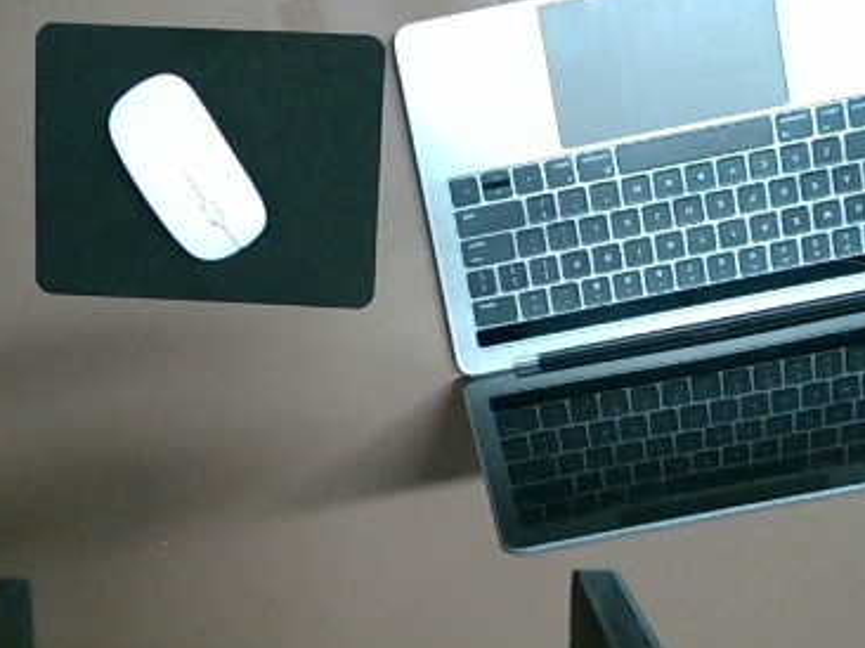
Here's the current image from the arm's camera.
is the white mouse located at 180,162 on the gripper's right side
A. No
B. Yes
A
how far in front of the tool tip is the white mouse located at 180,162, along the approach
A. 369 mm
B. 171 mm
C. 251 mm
A
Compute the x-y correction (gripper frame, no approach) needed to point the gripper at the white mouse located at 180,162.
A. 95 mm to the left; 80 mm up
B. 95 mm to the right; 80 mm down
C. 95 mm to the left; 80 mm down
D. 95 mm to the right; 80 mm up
A
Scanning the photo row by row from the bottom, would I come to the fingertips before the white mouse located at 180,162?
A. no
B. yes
B
